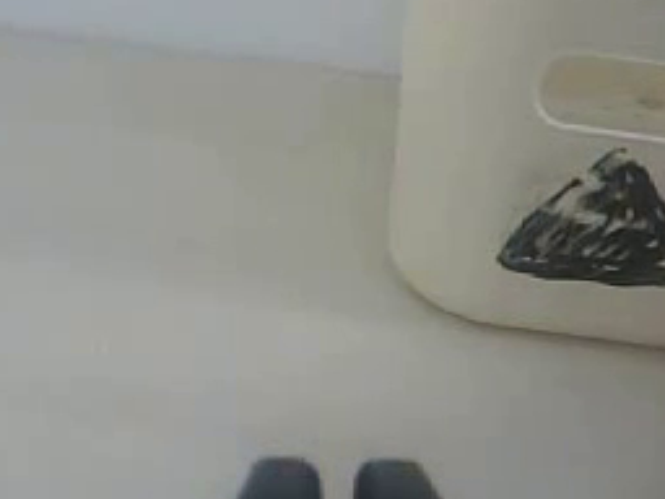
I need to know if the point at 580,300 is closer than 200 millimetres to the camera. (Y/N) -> N
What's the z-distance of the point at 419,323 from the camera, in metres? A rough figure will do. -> 0.48 metres
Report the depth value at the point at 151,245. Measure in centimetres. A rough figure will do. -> 50 centimetres
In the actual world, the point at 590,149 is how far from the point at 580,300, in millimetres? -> 65 millimetres
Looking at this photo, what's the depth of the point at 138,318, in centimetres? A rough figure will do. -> 46 centimetres
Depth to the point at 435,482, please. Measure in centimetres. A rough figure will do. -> 40 centimetres
